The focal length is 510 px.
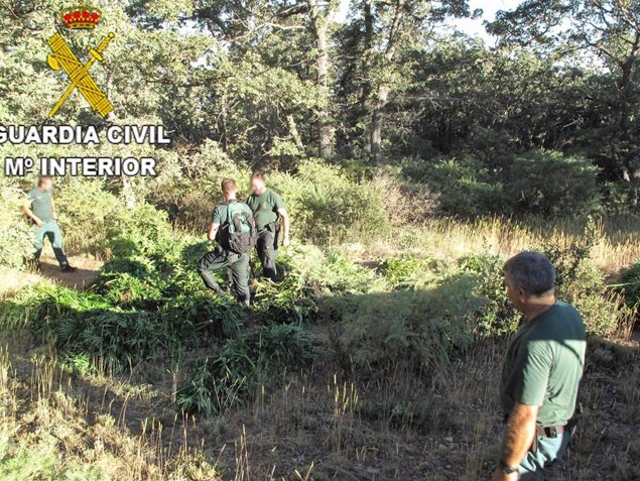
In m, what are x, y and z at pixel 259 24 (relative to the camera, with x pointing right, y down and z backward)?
(-2.09, -7.47, -17.71)

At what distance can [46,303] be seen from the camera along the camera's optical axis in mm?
5952

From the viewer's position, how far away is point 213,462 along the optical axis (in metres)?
3.40

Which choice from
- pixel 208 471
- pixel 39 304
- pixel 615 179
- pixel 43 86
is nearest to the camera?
pixel 208 471

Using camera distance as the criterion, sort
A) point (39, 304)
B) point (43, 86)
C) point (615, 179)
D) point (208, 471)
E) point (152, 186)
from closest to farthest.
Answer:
point (208, 471) → point (39, 304) → point (43, 86) → point (152, 186) → point (615, 179)

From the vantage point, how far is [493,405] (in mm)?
4202

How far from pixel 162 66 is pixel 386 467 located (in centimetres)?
1159

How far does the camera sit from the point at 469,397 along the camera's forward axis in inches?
168

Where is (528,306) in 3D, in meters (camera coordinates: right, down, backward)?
(0.93, 0.29, -2.26)

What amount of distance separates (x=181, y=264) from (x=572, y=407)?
6.18 metres

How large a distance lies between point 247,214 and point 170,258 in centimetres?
233

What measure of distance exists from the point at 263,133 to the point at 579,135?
38.8 ft

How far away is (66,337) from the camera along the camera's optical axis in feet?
17.6

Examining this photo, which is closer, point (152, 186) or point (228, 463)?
point (228, 463)

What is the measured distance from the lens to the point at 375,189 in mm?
11403

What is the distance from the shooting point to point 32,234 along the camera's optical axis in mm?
6727

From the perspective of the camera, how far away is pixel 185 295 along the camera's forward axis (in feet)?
20.4

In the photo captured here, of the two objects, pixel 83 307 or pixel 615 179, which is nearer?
pixel 83 307

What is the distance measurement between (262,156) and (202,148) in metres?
5.88

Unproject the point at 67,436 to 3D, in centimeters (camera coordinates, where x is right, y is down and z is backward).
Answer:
(-181, 140, -364)

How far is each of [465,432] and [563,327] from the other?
201 centimetres

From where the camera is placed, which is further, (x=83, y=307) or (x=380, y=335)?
(x=83, y=307)

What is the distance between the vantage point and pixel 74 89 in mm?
11712
